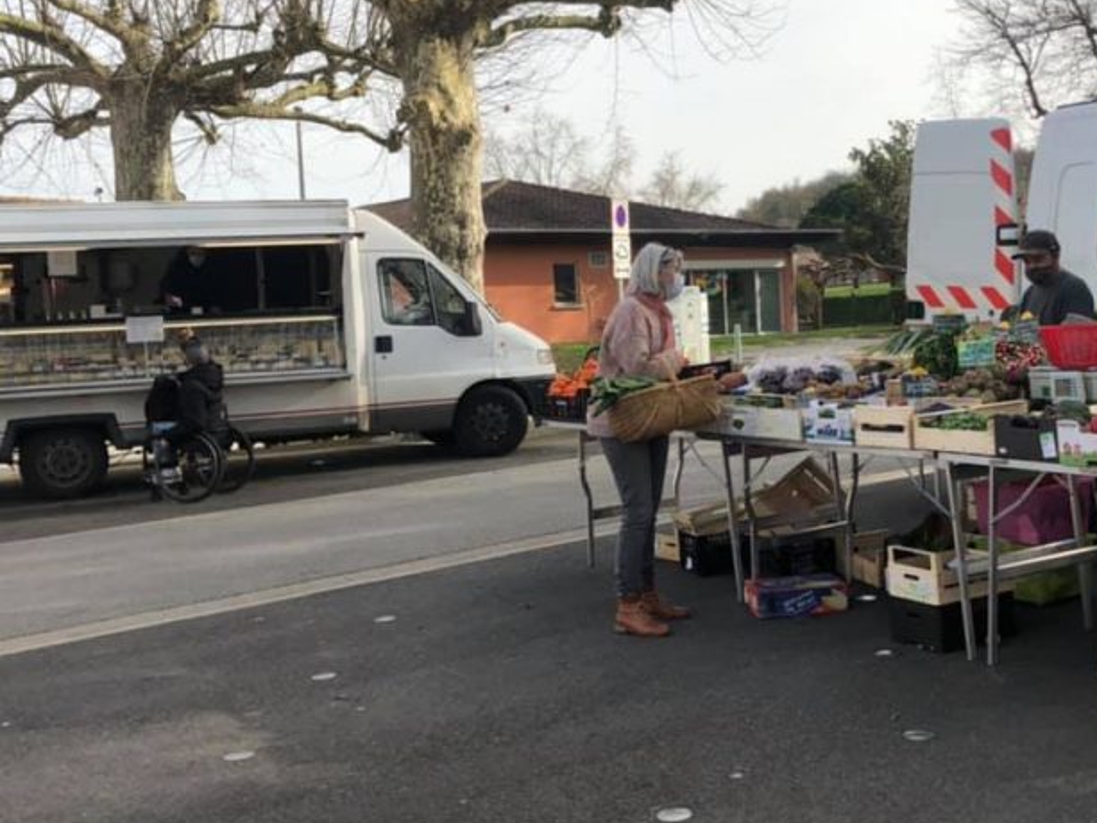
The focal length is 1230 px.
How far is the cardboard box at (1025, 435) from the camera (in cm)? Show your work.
Edge pixels: (994, 437), (1056, 437)
Real size ≈ 24.5 cm
Apparent size = 1056 - 994 = 62 px
Distance = focal length × real size / apparent size = 1230 × 24.5 / 62 = 486.0 cm
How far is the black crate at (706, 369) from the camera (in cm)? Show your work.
Edge pixels: (678, 374), (733, 368)
Real size ≈ 29.2 cm
Apparent size = √((733 - 678)² + (374 - 368)²) = 55 px
Distance = focal length × real size / apparent size = 1230 × 29.2 / 55 = 653.0 cm
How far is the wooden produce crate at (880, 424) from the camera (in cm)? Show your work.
Edge pixels: (853, 426), (913, 426)
Real size ≈ 26.2 cm
Apparent size = 913 - 853 = 60 px
Distance = focal length × real size / apparent size = 1230 × 26.2 / 60 = 537.1 cm
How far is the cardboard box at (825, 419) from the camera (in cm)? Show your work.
Edge pixels: (802, 422), (853, 422)
Real size ≈ 23.5 cm
Apparent size = 853 - 802 = 51 px
Distance = focal length × real size / apparent size = 1230 × 23.5 / 51 = 566.8 cm
